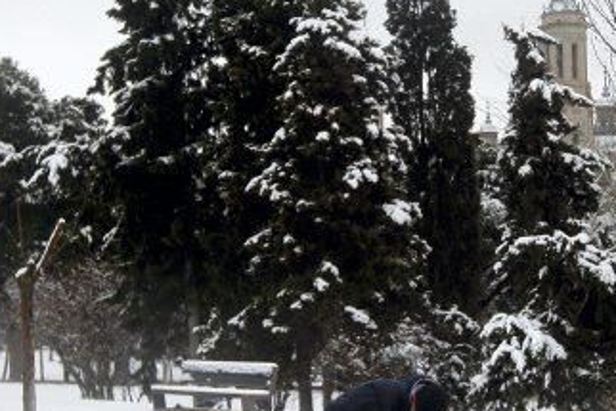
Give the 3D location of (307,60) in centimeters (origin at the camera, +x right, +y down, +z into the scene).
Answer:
(-1, -283, 2602)

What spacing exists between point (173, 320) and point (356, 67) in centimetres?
905

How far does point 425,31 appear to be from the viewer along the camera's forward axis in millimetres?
34694

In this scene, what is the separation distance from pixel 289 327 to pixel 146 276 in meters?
5.57

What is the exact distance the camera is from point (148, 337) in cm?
3262

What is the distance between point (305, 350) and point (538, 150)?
21.0ft

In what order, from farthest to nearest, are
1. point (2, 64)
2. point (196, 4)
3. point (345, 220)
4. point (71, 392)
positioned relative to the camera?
point (2, 64) → point (71, 392) → point (196, 4) → point (345, 220)

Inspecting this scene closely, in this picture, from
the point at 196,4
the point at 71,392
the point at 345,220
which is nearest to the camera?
the point at 345,220

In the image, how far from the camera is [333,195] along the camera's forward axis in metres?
26.1

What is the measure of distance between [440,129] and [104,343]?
11.3 meters

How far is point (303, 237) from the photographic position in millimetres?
26359

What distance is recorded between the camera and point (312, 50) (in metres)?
26.1

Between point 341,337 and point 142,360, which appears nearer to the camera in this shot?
point 341,337

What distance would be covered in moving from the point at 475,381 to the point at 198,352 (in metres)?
6.57

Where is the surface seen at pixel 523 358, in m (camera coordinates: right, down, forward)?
(4.27, 3.04, 26.16)

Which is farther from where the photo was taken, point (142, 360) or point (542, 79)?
point (142, 360)

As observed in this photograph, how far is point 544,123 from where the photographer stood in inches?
1088

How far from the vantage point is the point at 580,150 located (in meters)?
27.8

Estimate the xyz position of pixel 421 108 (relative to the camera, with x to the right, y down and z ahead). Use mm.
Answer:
(2929, -2513, 34135)

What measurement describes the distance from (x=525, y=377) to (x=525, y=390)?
14.2 inches

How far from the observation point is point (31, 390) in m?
11.1

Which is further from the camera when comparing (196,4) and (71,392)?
(71,392)

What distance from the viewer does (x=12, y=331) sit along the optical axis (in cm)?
4838
